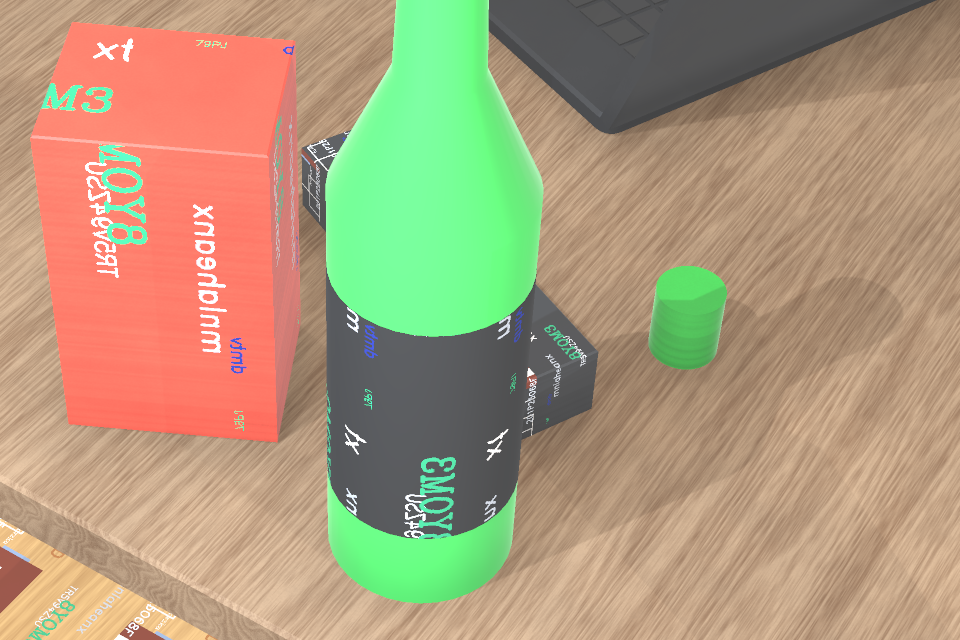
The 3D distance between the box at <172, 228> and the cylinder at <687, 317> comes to 235 millimeters.
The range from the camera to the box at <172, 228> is 806 millimeters.
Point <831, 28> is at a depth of 1088 millimeters.
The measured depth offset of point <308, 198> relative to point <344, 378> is 225 millimeters.
